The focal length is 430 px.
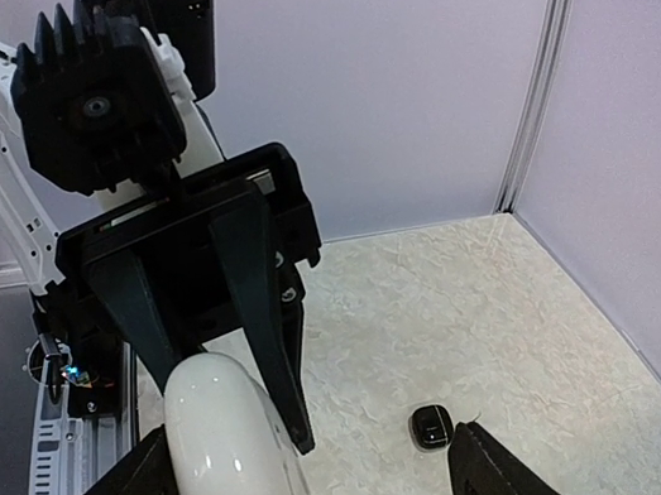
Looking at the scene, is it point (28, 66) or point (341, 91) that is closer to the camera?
point (28, 66)

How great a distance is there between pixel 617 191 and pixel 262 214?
26.03 inches

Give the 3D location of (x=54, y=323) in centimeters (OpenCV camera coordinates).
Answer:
(-29.0, 8.4, 38.7)

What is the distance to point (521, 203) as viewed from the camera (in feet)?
2.71

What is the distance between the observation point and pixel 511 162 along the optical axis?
803 mm

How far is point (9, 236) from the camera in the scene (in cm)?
35.5

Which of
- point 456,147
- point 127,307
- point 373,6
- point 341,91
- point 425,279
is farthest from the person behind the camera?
point 456,147

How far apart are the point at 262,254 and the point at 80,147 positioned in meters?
0.06

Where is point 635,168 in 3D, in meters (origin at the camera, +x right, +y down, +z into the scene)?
(0.470, -0.115, 0.543)

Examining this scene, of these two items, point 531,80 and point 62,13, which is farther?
point 531,80

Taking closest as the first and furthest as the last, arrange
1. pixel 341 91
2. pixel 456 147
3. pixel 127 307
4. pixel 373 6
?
pixel 127 307 → pixel 373 6 → pixel 341 91 → pixel 456 147

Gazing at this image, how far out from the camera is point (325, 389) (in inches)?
19.77

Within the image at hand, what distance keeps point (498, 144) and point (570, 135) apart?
0.489 feet

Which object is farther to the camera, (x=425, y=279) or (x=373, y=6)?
(x=425, y=279)

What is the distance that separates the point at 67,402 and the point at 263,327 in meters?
0.46

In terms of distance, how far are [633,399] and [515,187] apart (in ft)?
1.59

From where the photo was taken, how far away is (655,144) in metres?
0.50

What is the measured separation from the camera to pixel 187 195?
0.15 m

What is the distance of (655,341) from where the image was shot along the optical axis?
53.6 centimetres

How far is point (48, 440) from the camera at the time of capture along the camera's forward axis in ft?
1.30

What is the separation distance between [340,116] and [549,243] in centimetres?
46.6

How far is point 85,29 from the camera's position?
0.250ft

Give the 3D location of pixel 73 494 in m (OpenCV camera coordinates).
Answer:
(-0.271, 0.271, 0.355)
